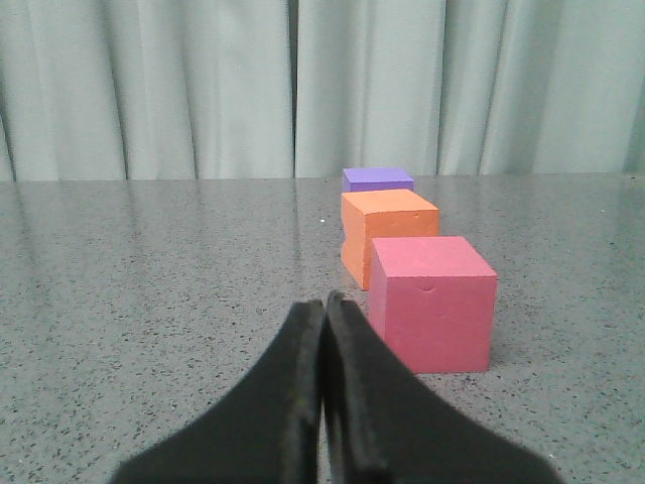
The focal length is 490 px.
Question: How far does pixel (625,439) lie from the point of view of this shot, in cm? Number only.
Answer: 23.0

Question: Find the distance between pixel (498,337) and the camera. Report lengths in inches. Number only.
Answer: 12.3

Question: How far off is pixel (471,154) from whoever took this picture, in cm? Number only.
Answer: 74.0

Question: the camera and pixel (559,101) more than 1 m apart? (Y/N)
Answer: N.

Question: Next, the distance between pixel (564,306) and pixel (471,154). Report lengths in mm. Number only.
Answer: 420

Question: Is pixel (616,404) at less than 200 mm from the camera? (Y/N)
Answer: N.

